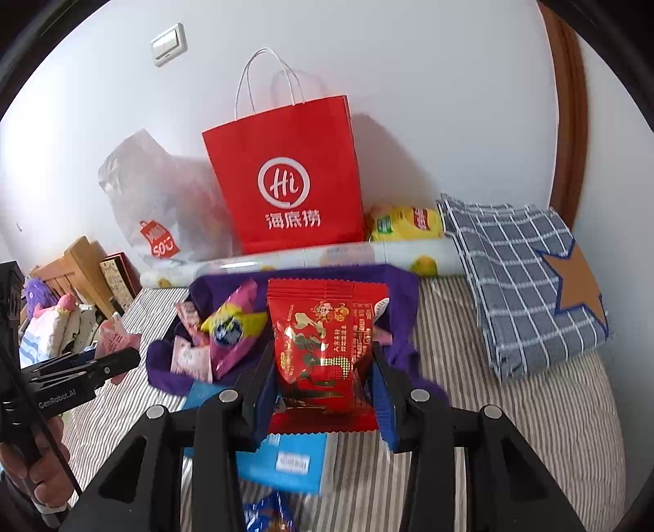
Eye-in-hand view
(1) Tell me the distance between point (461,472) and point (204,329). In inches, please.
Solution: roughly 14.3 inches
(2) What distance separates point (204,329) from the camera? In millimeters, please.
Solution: About 327 millimeters.
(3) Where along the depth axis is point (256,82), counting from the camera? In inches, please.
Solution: Roughly 13.3 inches.
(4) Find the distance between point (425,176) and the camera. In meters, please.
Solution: The depth is 0.424 meters.
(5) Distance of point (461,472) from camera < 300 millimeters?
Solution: Yes.
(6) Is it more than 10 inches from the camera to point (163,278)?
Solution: Yes.
